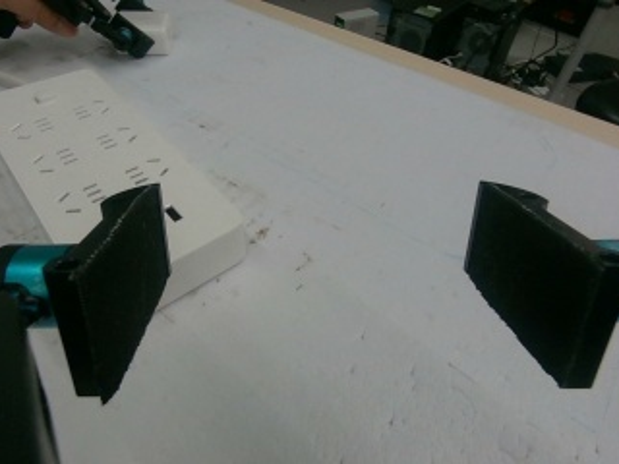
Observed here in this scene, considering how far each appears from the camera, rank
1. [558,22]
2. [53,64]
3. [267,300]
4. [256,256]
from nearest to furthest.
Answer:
[267,300] < [256,256] < [53,64] < [558,22]

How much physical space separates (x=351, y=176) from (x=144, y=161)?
0.453 ft

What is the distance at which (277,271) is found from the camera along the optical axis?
9.27 inches

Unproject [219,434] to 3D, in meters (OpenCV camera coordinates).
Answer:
(-0.038, 0.085, 0.174)

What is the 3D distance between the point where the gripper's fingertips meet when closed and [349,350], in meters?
0.11

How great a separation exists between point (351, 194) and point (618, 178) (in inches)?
7.99

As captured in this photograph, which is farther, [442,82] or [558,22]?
[558,22]

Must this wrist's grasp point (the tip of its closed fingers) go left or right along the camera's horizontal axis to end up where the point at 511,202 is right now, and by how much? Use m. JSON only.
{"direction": "right", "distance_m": 0.044}

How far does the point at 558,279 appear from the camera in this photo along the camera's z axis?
83 mm

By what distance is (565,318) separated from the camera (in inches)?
3.20

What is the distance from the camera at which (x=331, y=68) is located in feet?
1.34

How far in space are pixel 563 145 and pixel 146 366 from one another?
345 mm

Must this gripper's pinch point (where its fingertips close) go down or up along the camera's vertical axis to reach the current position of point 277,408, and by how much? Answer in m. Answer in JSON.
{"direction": "down", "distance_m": 0.071}

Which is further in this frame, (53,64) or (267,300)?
(53,64)

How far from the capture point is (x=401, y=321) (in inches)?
8.69

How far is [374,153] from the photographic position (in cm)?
31.9

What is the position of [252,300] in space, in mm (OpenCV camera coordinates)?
(-30, 36, 221)

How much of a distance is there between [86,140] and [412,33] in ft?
4.92

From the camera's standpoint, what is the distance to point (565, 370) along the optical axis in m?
0.08

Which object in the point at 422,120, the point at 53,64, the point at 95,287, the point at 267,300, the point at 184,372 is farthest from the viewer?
the point at 53,64

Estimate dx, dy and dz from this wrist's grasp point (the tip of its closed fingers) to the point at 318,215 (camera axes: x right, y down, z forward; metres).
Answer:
(0.003, -0.017, 0.156)

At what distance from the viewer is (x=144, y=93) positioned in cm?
35.4

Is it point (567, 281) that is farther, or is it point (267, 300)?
point (267, 300)

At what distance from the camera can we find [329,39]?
0.46 m

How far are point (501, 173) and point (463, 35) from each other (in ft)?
4.93

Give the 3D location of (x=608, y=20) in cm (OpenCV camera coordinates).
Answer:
(98.8, -70.3, 144.9)
